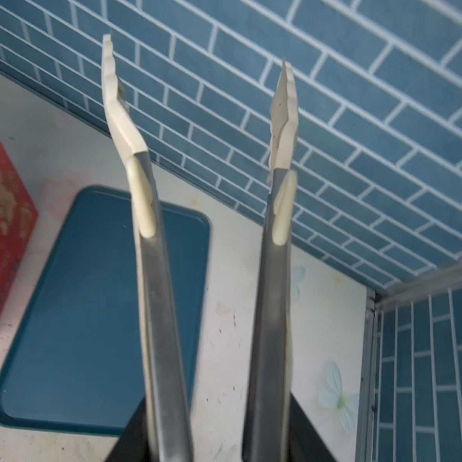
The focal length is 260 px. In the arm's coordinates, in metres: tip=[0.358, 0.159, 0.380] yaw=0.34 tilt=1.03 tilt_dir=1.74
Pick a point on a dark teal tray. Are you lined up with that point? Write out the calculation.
Dark teal tray: at (70, 379)
Going straight down, the gripper lands at: (211, 391)
Error right in the picture ≈ -0.110 m
Error up in the picture ≈ 0.030 m
Picture right, in the arm's axes = (cos(yaw), sin(yaw)) = (cos(0.34), sin(0.34)) = (0.943, 0.333)
Picture up, in the arm's axes = (-sin(yaw), cos(yaw)) = (-0.333, 0.943)
Move = error right · picture right + error up · picture up = -0.110 · (0.943, 0.333) + 0.030 · (-0.333, 0.943) = (-0.114, -0.008) m
Goal = tip + move = (0.358, 0.159) + (-0.114, -0.008) = (0.244, 0.151) m
Distance to move = √((-0.114)² + (-0.008)²) = 0.114 m
Lined up (within 0.02 m)? 0.114 ≥ 0.02, so no
